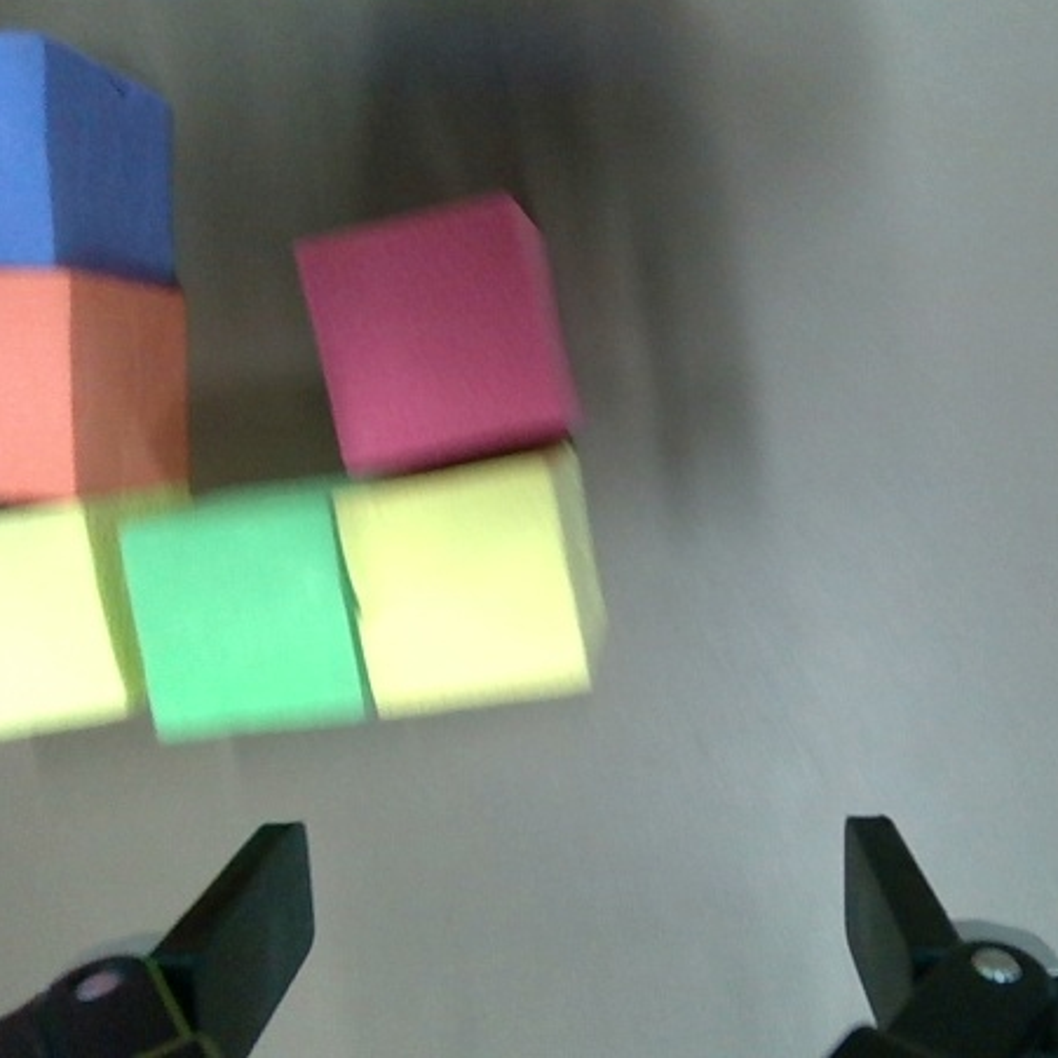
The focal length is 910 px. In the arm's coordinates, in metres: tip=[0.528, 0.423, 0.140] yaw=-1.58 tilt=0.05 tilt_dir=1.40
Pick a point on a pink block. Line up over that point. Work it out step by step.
Pink block: pixel (432, 306)
Going straight down, the gripper lands at: (621, 634)
Offset right in the image ≈ -0.043 m
Offset up in the image ≈ 0.102 m
Image right, in the arm's axes = (cos(yaw), sin(yaw)) = (cos(-1.58), sin(-1.58)) = (-0.009, -1.000)
Image up, in the arm's axes = (-sin(yaw), cos(yaw)) = (1.000, -0.009)
Move = offset right × image right + offset up × image up = -0.043 × (-0.009, -1.000) + 0.102 × (1.000, -0.009) = (0.102, 0.042) m
Goal = tip + move = (0.528, 0.423) + (0.102, 0.042) = (0.630, 0.465) m
Distance to move = √(0.102² + 0.042²) = 0.110 m
Lined up before moving (within 0.02 m)? 0.110 ≥ 0.02, so no
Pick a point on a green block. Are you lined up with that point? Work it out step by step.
Green block: pixel (240, 594)
Going straight down, the gripper lands at: (621, 634)
Offset right in the image ≈ -0.097 m
Offset up in the image ≈ 0.027 m
Image right, in the arm's axes = (cos(yaw), sin(yaw)) = (cos(-1.58), sin(-1.58)) = (-0.009, -1.000)
Image up, in the arm's axes = (-sin(yaw), cos(yaw)) = (1.000, -0.009)
Move = offset right × image right + offset up × image up = -0.097 × (-0.009, -1.000) + 0.027 × (1.000, -0.009) = (0.028, 0.097) m
Goal = tip + move = (0.528, 0.423) + (0.028, 0.097) = (0.556, 0.520) m
Distance to move = √(0.028² + 0.097²) = 0.101 m
Lined up (within 0.02 m)? 0.101 ≥ 0.02, so no
